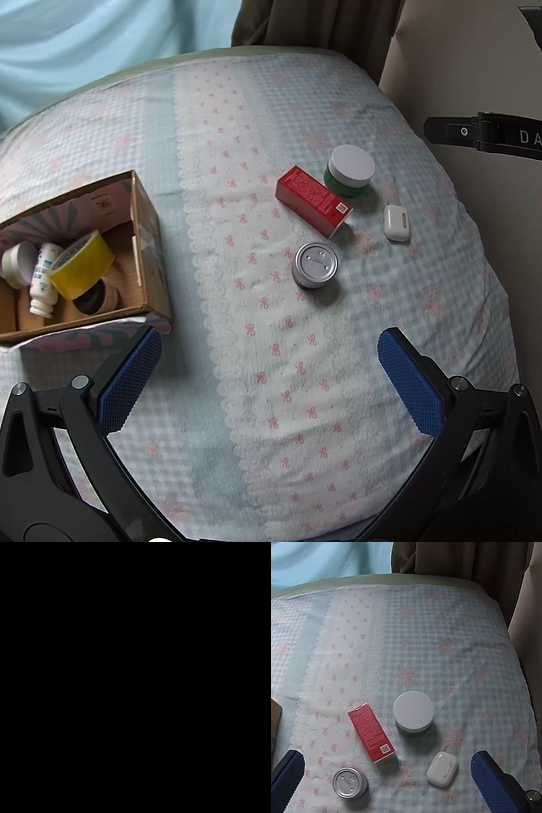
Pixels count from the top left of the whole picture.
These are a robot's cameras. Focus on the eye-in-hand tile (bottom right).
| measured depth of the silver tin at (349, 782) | 29.5 centimetres. |
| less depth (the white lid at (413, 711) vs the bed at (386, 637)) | The white lid. |
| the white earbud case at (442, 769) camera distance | 30.2 centimetres. |
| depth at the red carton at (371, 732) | 32.7 centimetres. |
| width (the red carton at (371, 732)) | 4.1 centimetres. |
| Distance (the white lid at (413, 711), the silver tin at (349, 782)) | 15.7 centimetres. |
